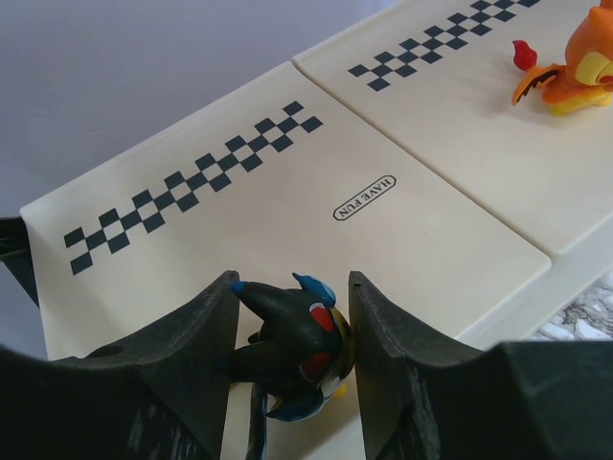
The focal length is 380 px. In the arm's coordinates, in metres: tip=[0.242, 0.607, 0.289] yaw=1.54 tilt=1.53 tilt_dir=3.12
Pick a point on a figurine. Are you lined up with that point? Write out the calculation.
Figurine: pixel (571, 86)
Where the gripper would land, going straight down: (309, 317)
Gap right in the picture ≈ 0.150 m
Gap up in the picture ≈ 0.109 m
Picture right, in the arm's axes = (cos(yaw), sin(yaw)) = (cos(1.54), sin(1.54)) = (0.031, 1.000)
Picture up, in the arm's axes = (-sin(yaw), cos(yaw)) = (-1.000, 0.031)
Move = gap right × picture right + gap up × picture up = 0.150 × (0.031, 1.000) + 0.109 × (-1.000, 0.031) = (-0.104, 0.153) m
Target = tip + move = (0.242, 0.607) + (-0.104, 0.153) = (0.138, 0.760) m
Length of the move = √((-0.104)² + 0.153²) = 0.185 m
Lined up (within 0.02 m)? 0.185 ≥ 0.02, so no
